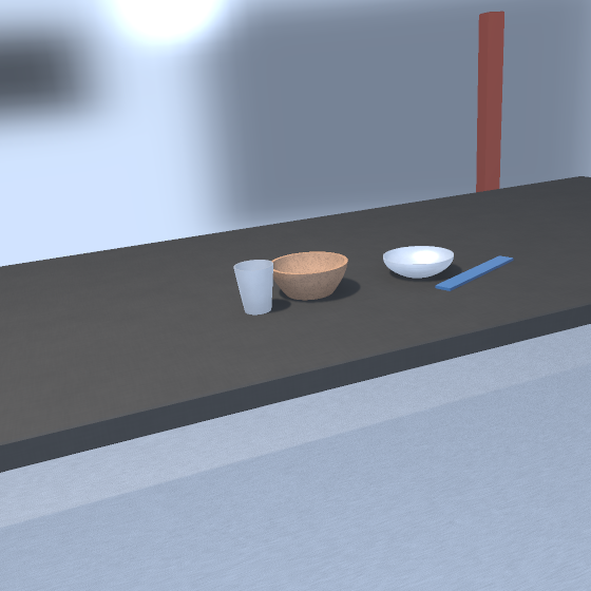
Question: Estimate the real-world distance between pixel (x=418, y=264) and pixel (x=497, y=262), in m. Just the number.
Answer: 0.119

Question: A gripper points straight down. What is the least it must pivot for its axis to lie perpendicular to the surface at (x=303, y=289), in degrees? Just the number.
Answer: 60

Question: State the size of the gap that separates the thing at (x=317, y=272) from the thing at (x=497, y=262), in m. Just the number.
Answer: 0.126

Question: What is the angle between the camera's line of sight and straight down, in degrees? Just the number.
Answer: 71

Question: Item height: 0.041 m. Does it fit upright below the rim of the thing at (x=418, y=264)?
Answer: no

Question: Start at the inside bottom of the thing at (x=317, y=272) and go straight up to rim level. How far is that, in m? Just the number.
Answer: 0.040

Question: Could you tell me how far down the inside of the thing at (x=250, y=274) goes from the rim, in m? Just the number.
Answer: 0.057

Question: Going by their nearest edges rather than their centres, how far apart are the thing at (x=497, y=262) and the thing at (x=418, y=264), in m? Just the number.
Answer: 0.018

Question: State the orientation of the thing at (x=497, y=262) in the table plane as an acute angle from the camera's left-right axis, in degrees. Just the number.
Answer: 44

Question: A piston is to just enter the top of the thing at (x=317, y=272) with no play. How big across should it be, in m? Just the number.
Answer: 0.105

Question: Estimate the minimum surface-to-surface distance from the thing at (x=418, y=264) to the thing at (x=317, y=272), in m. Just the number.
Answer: 0.067

